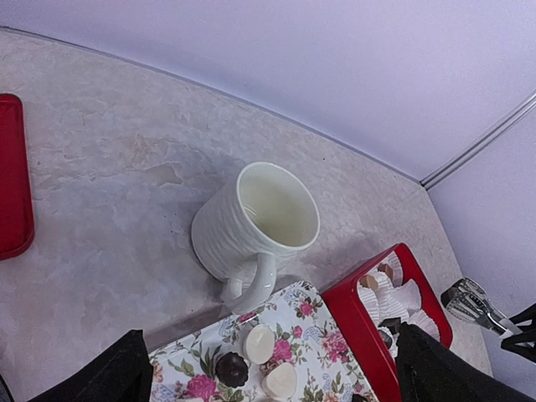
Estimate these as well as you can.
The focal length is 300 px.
From end to end, how long is the white mug? Measure in centimeters.
12.1 centimeters
Depth estimate for the floral tray, please. Measure in centimeters.
29.0 centimeters
Set the gripper width for the white mug: how wide is it? Measure in centimeters.
8.5 centimeters
What depth would a depth sensor at the camera report for the white mug? Measure in centimeters.
30.0 centimeters
